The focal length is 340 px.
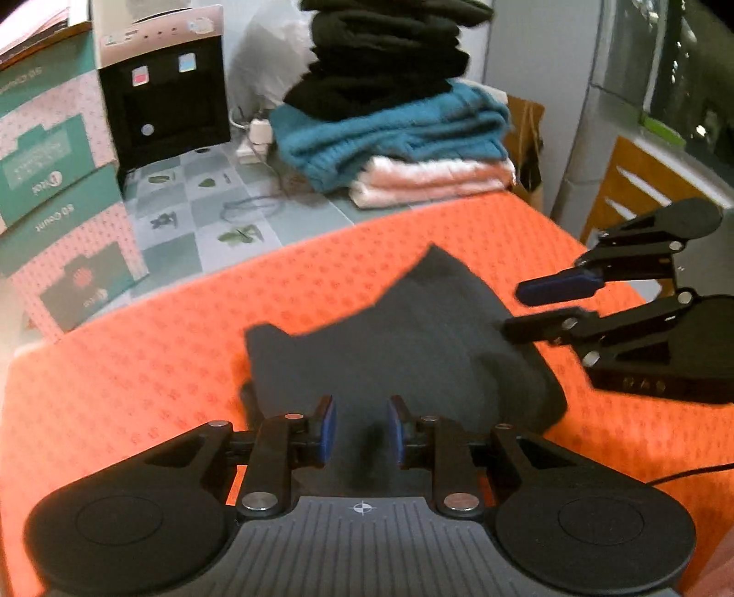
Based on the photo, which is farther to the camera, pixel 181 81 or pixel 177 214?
pixel 181 81

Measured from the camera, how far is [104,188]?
10.33 inches

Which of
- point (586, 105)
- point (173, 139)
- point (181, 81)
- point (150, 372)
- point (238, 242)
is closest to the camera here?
point (150, 372)

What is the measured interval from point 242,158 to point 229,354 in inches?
18.06

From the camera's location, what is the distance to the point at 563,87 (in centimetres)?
85.5

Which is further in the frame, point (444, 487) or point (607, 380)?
point (607, 380)

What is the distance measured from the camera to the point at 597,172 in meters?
1.008

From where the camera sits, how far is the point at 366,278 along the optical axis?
0.365 meters

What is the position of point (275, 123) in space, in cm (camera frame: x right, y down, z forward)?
(-14.7, -32.4, 49.9)

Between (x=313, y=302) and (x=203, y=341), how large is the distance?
0.114m

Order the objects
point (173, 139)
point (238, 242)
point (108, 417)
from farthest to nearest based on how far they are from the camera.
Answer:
1. point (173, 139)
2. point (238, 242)
3. point (108, 417)

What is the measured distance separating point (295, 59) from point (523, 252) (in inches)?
21.90

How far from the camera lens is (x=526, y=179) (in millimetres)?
846

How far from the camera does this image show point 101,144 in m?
0.233

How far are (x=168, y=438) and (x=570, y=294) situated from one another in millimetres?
297

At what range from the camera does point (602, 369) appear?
119 millimetres

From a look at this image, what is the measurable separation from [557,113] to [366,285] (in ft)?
3.776

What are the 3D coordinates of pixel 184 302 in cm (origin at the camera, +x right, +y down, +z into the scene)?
(-19.0, -1.5, 33.1)

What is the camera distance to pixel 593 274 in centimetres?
15.5

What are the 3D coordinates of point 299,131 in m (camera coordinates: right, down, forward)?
(-0.088, -0.258, 0.424)

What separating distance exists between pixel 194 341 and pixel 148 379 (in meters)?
0.058

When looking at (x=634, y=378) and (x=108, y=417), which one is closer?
(x=634, y=378)

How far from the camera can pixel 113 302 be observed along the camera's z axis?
328 millimetres
